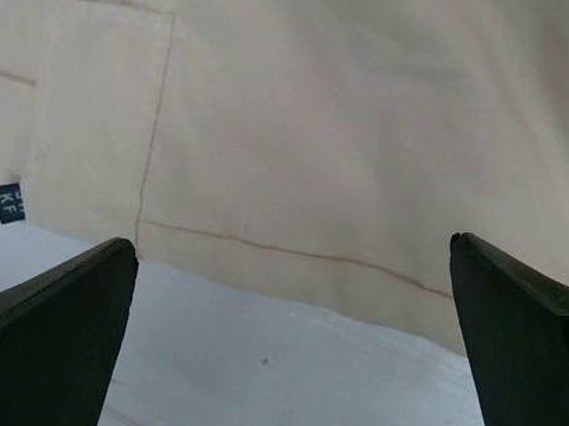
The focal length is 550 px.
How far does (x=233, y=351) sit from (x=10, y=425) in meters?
0.19

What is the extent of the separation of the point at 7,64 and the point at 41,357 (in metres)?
0.22

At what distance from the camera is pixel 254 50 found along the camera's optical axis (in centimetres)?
23.6

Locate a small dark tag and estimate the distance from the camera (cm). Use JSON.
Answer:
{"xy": [9, 201], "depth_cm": 29.3}

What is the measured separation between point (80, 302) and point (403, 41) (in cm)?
16.1

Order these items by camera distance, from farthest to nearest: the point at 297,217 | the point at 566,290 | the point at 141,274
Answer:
the point at 141,274
the point at 297,217
the point at 566,290

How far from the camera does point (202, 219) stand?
26.3 centimetres

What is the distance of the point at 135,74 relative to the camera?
25.5 cm

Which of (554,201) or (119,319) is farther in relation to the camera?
(554,201)

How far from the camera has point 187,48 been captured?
0.24m

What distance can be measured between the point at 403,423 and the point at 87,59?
226 mm

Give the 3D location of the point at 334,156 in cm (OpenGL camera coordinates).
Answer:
(2.2, 2.5, -23.7)

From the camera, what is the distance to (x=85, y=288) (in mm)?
120

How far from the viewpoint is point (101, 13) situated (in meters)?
0.25

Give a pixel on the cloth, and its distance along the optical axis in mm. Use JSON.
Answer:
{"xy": [392, 48], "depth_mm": 219}

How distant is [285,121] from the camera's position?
0.24 meters

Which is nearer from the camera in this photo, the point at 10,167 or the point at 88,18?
the point at 88,18

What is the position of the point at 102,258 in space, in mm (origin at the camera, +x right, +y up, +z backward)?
(-42, -10, -130)

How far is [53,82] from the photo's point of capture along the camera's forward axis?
0.880 ft
